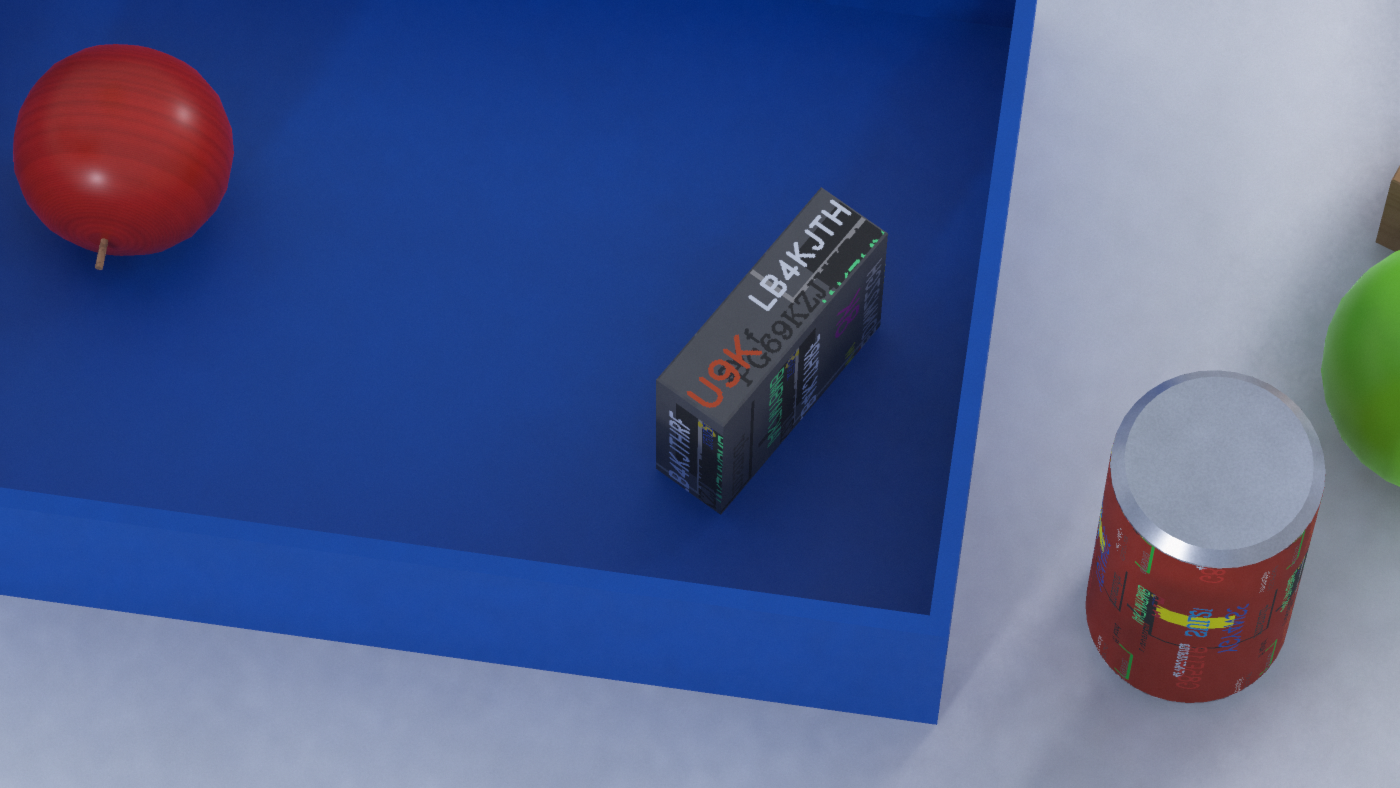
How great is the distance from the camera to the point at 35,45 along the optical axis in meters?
2.016

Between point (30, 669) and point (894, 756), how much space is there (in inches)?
11.03

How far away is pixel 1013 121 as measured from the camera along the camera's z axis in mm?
1926

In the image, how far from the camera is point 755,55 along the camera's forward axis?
2.016 m

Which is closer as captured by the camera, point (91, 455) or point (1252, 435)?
point (1252, 435)

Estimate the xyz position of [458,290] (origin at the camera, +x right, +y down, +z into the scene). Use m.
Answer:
(-0.080, -0.034, 1.979)

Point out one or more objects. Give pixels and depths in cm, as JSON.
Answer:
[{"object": "box", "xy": [770, 350], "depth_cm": 189.2}]

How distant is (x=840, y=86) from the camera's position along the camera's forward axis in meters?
2.012

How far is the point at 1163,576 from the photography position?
1.833m

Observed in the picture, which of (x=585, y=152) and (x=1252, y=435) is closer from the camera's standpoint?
(x=1252, y=435)

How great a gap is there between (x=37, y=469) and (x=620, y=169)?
220 millimetres

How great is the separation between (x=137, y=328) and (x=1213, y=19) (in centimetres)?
38.0

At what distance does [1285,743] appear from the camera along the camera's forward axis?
6.294ft

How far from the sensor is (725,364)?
1.890 m

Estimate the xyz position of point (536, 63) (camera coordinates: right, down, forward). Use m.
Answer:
(-0.055, -0.112, 2.014)

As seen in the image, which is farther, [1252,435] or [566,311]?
[566,311]

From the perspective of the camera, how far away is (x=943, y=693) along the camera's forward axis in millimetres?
1925

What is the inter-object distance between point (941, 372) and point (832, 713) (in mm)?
125
